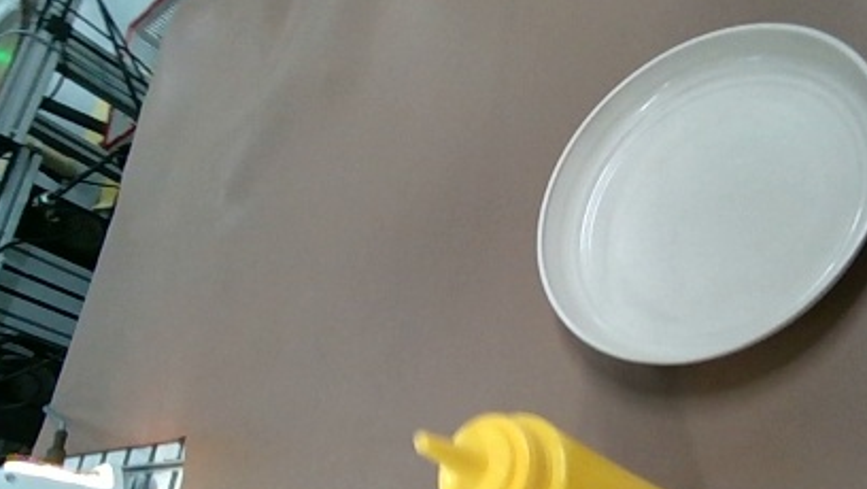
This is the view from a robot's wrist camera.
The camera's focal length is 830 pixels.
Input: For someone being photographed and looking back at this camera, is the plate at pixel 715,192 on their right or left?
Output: left
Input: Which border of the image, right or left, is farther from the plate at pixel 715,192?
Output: left
